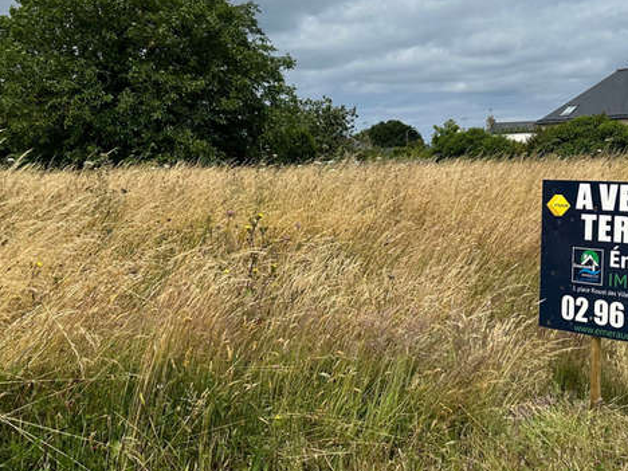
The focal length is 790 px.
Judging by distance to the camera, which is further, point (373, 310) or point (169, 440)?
point (373, 310)

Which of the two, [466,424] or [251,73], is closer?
[466,424]

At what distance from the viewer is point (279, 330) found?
406 centimetres

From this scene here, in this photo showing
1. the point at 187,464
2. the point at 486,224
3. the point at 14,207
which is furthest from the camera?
the point at 486,224

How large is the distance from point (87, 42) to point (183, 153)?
5.90m

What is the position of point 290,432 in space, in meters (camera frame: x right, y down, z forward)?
(-0.10, 0.85, 3.44)

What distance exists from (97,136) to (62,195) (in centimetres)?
2207

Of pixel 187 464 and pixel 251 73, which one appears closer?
pixel 187 464

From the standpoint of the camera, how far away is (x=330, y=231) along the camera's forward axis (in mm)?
6523

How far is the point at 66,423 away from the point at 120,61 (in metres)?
26.9

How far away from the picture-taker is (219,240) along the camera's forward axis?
236 inches

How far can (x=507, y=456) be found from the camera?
3491mm

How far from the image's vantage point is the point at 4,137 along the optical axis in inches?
1061

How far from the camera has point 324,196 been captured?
8.13m

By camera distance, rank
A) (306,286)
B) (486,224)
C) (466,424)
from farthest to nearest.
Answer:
(486,224) → (306,286) → (466,424)

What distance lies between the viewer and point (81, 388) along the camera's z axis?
3.34 m

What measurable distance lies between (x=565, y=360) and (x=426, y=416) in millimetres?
1752

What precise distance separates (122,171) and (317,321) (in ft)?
21.1

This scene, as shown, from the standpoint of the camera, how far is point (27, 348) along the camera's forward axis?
3.31 m

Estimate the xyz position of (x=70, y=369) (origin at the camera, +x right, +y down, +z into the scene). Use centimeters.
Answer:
(-99, 55, 334)

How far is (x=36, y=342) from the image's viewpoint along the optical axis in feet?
11.0

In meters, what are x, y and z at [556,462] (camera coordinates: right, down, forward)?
(1.06, 0.99, 3.43)

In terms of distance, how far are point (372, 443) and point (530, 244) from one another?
13.2ft
